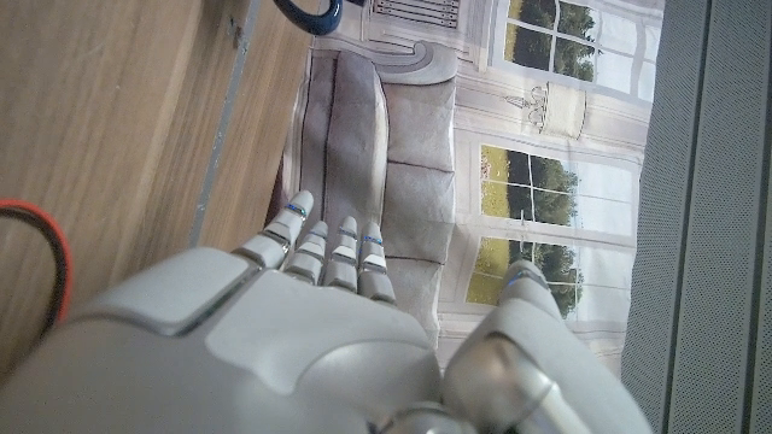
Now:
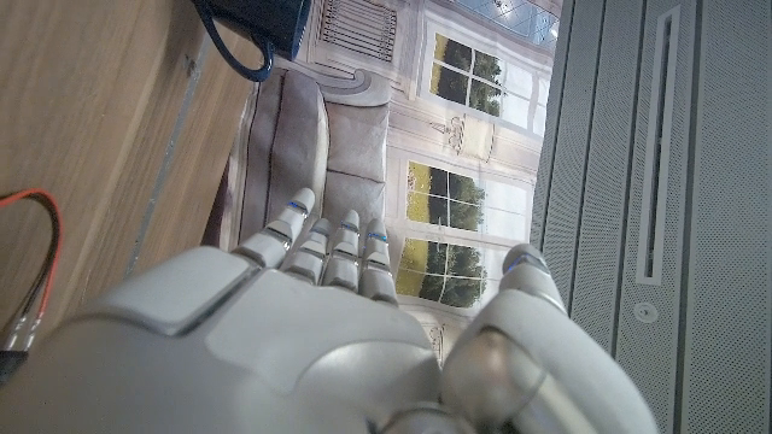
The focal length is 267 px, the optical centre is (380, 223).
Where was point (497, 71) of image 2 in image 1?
[589, 24]
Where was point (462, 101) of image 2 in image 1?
[545, 67]
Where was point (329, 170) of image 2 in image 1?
[390, 161]
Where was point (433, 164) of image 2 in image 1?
[511, 147]
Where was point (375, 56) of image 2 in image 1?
[437, 23]
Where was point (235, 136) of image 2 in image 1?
[289, 128]
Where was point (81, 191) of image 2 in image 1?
[96, 199]
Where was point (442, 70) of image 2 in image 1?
[518, 31]
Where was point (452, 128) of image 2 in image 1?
[533, 101]
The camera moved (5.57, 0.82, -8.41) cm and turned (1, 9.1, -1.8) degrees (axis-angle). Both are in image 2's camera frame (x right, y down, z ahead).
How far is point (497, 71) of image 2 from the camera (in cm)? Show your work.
Same point in image 1: (589, 24)
Lens distortion: small, but non-square pixels can throw off triangulation
Depth ≈ 82.1 cm
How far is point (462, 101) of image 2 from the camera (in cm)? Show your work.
Same point in image 1: (545, 67)
Lens distortion: small, but non-square pixels can throw off triangulation
Depth ≈ 77.6 cm
